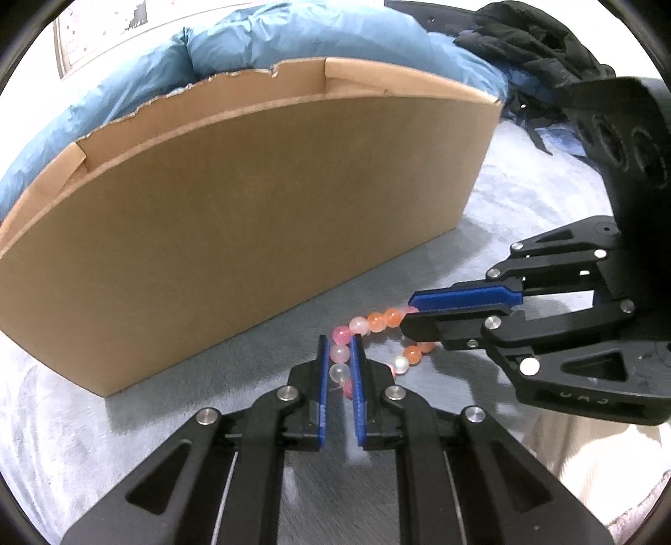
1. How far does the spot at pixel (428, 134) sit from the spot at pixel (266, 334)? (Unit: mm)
roughly 135 mm
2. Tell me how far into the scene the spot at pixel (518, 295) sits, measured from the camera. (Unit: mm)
roughly 74 mm
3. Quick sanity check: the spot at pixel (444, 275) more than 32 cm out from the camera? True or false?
false
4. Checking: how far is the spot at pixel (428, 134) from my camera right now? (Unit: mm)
roughly 105 mm
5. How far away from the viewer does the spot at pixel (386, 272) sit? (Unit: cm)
roughly 16.6 cm
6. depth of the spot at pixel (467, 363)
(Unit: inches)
roughly 4.9 in
